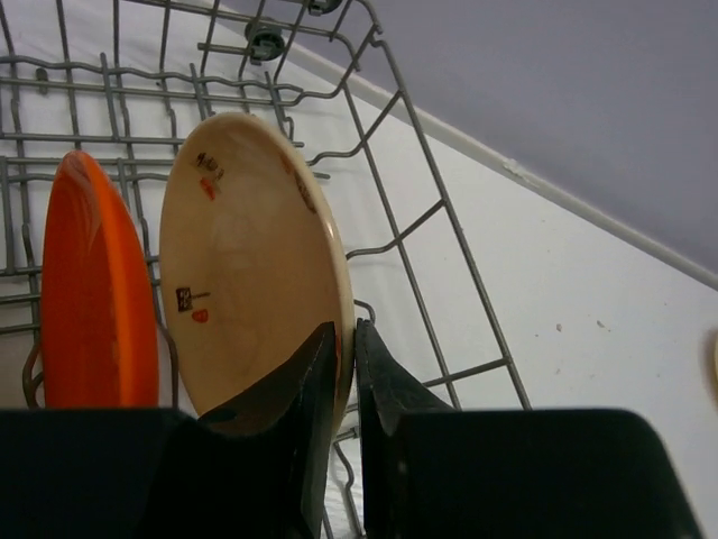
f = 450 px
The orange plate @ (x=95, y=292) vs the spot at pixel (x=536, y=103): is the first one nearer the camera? Yes.
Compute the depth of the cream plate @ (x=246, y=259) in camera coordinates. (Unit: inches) 8 inches.
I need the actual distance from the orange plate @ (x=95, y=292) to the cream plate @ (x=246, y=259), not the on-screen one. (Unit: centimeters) 6 centimeters.
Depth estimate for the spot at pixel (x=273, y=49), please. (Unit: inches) 13 inches.
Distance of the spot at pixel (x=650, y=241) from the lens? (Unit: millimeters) 542 millimeters.
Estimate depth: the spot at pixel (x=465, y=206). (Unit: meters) 0.41 meters.
